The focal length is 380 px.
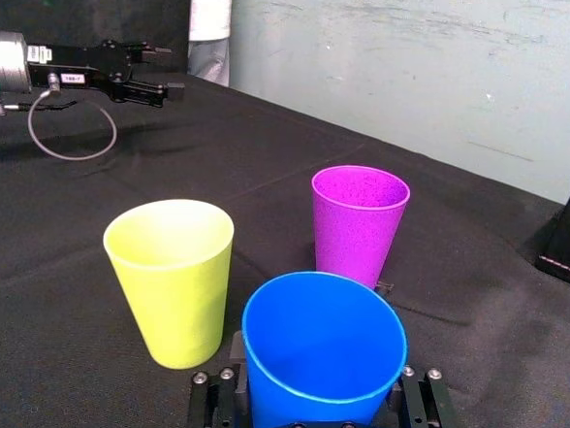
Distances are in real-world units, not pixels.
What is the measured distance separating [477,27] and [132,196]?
63.7 cm

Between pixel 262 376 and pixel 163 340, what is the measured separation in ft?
0.29

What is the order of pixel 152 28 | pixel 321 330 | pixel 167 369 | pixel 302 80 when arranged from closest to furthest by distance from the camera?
pixel 321 330 < pixel 167 369 < pixel 152 28 < pixel 302 80

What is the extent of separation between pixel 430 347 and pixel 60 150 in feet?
1.55

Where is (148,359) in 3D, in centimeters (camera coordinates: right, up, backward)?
(-8.0, -8.6, -22.1)

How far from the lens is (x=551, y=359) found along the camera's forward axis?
0.761 feet

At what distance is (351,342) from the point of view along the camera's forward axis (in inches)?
6.67

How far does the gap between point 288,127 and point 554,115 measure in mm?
432

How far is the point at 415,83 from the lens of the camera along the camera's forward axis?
2.551 ft

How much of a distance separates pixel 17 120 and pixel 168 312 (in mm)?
540

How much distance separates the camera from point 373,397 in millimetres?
125

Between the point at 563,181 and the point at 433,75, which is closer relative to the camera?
the point at 563,181

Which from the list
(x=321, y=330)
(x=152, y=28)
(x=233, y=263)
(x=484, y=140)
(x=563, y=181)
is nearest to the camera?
(x=321, y=330)

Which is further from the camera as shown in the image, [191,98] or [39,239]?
[191,98]

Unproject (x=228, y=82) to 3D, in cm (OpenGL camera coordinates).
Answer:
(-18.5, 42.5, -125.8)

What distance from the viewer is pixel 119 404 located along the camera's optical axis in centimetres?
19.6

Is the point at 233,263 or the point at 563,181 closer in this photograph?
the point at 233,263

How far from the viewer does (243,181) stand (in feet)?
1.42

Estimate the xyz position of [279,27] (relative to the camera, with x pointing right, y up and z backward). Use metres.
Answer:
(-0.014, 0.491, -1.020)

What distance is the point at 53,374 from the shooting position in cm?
21.0

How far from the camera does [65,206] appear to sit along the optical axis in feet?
1.20

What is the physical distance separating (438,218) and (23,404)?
0.35 m

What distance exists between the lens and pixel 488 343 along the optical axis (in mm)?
242
